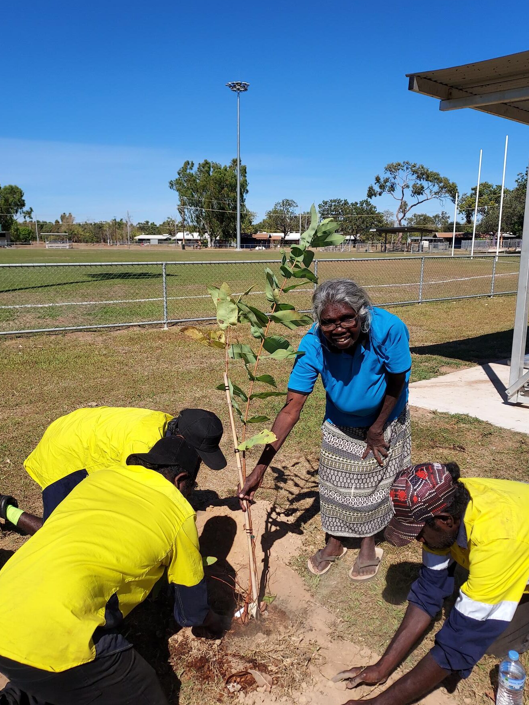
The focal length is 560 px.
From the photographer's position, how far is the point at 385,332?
2.68 m

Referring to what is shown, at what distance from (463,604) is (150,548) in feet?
3.67

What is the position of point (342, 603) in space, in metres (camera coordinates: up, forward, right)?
(-1.40, 3.08, 0.44)

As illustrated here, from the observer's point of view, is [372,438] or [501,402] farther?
[501,402]

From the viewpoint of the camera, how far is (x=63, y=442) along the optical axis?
3160mm

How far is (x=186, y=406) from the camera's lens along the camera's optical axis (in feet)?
20.2

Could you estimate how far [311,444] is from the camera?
205 inches

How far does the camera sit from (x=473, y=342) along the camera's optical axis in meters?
10.2

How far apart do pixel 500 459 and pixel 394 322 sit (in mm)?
2804

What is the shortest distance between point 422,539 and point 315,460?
2777mm

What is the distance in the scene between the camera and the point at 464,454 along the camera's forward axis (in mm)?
4987

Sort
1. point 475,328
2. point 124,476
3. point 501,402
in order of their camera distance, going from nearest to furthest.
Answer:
1. point 124,476
2. point 501,402
3. point 475,328

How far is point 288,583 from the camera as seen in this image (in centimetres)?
325

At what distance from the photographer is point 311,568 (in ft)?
11.0

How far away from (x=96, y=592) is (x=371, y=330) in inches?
64.0

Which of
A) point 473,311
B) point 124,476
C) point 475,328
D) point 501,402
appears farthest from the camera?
point 473,311

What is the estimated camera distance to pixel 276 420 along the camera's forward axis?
9.42 feet

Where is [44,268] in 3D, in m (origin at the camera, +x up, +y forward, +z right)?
(3.57, 23.59, -9.35)

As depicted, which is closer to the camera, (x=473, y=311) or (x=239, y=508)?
(x=239, y=508)

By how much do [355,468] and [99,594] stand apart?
153 centimetres

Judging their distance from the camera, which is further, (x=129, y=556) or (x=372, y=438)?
(x=372, y=438)

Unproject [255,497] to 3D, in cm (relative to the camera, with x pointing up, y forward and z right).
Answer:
(-111, 426, -7)

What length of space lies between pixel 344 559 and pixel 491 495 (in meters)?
1.68
